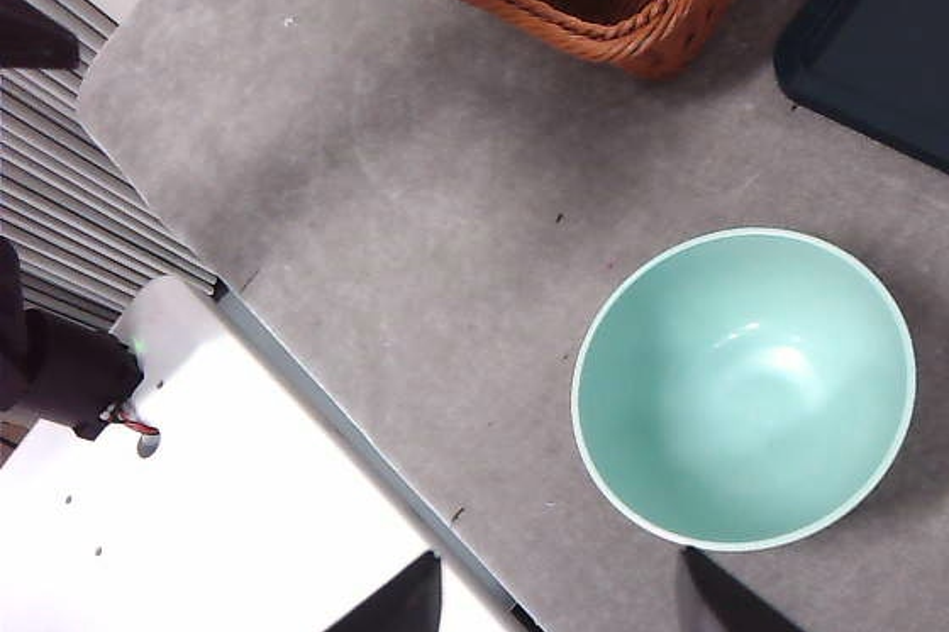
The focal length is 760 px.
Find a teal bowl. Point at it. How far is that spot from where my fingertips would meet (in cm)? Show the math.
Where the fingertips would meet: at (561, 574), depth ≈ 12.3 cm
Teal bowl: at (743, 380), depth ≈ 32.2 cm
Forward = object depth - fingertip depth = 32.2 - 12.3 = 19.9 cm
Right of the fingertips ≈ 7.8 cm
Down from the fingertips ≈ -3.4 cm
Straight-line distance = √(forward² + right² + down²) = √(19.9² + 7.8² + (-3.4)²) = 21.6 cm
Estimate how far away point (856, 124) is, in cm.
33.3
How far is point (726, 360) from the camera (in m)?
0.325
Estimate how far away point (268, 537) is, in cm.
40.4
